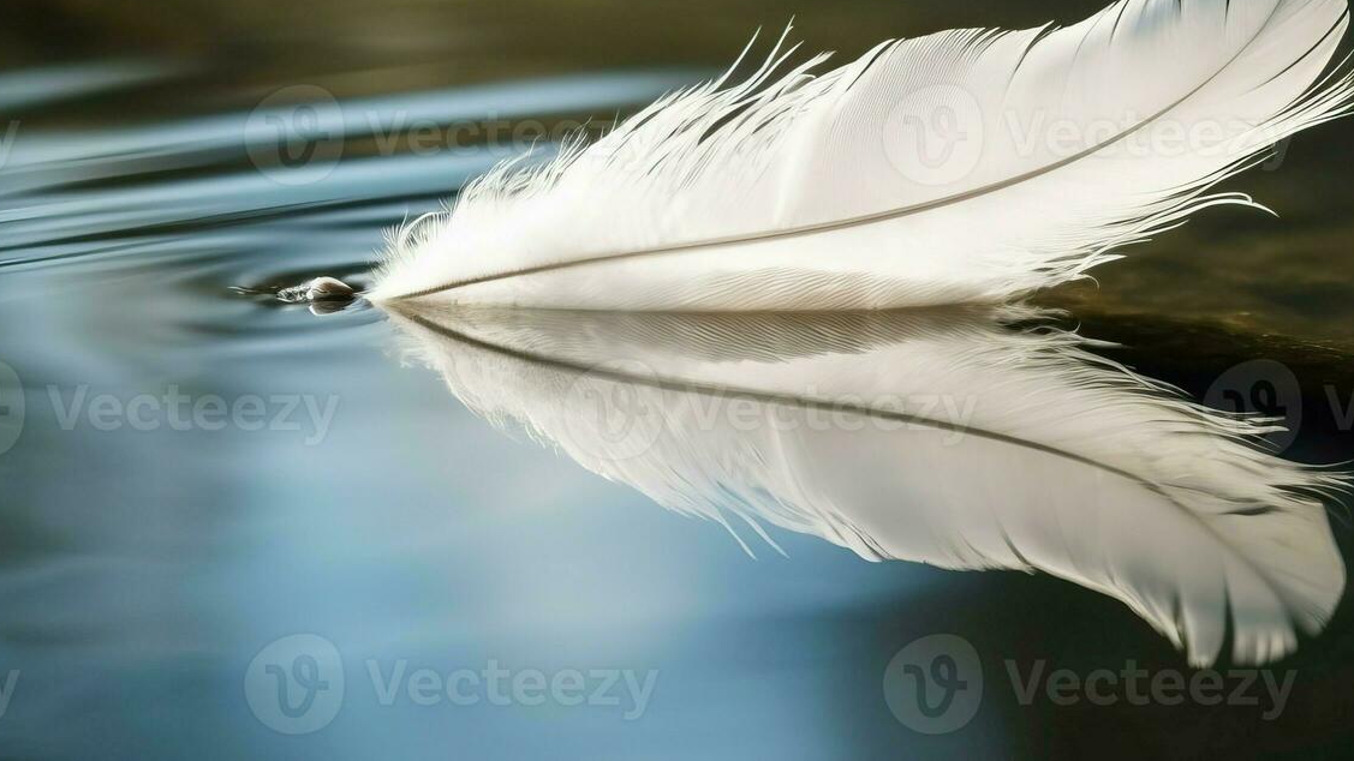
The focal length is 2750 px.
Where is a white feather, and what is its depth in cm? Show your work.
Pixel: (917, 153)
Edge pixels: (373, 294), (1340, 40)
Size in pixels = sqrt((1340 - 373)**2 + (294 - 40)**2) = 1000 px
True size ~ 9.3 cm
Depth = focal length * true size / size in pixels = 2750 * 9.3 / 1000 = 25.6 cm
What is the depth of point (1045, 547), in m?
0.216
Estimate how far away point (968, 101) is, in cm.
25.5
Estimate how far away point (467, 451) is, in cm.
23.5
